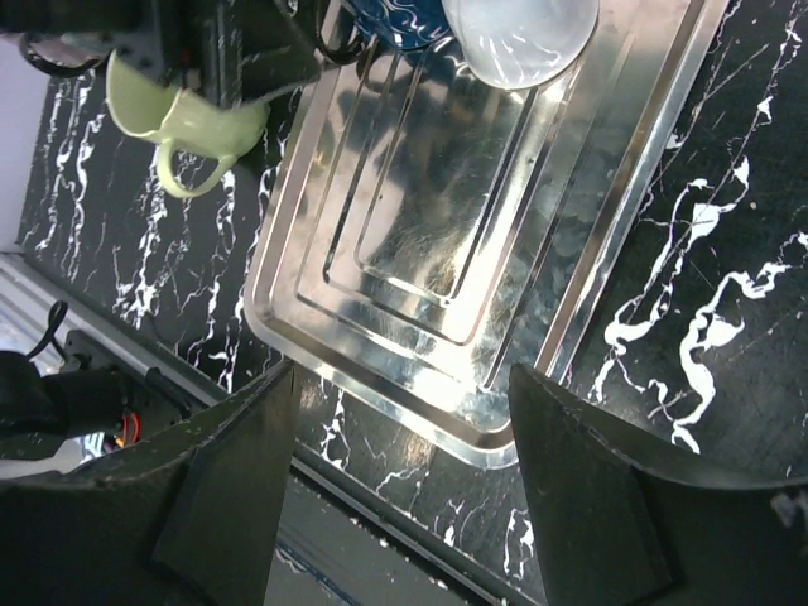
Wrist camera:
Which horizontal direction in the frame leads the mug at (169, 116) to the metal tray at (450, 215)?
A) right
B) left
A
Does moving the gripper forward 11 centimeters result in the fingertips stopping short of the mug?
A) No
B) Yes
B
From what you can see on screen, is the mug up or down from the metal tray at (450, 215)?
A) up
B) down
A
